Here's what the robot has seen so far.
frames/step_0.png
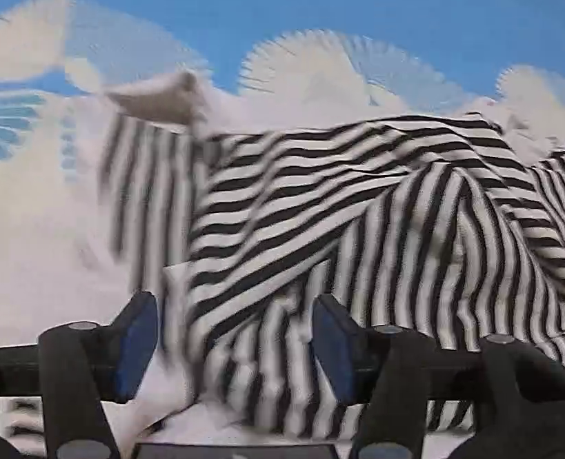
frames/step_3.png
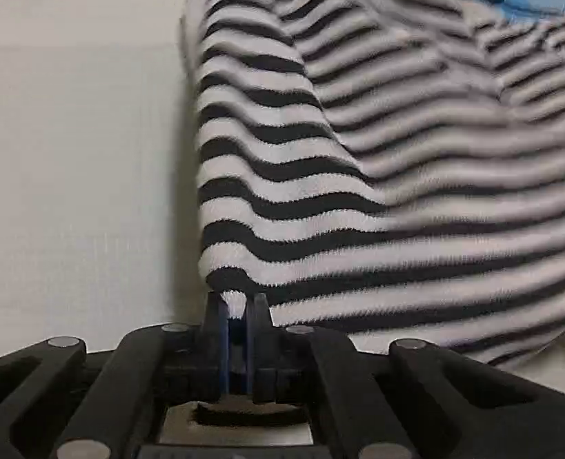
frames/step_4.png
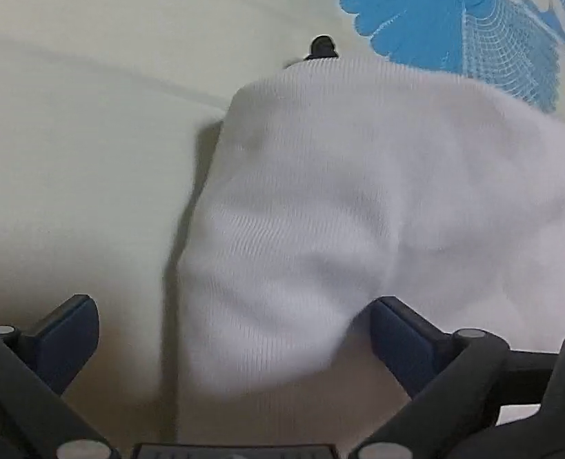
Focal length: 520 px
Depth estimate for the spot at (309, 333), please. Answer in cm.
14.8 cm

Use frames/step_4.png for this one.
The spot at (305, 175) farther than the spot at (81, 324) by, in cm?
2.3 cm

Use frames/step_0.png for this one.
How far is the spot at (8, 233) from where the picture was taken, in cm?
30.0 cm

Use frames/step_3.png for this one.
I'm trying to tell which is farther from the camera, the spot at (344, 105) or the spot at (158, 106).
the spot at (158, 106)

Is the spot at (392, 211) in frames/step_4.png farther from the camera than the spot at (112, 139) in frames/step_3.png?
no

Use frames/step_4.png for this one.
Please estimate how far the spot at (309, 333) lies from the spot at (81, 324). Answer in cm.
6.4 cm

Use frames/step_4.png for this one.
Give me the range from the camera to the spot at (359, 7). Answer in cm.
26.3 cm

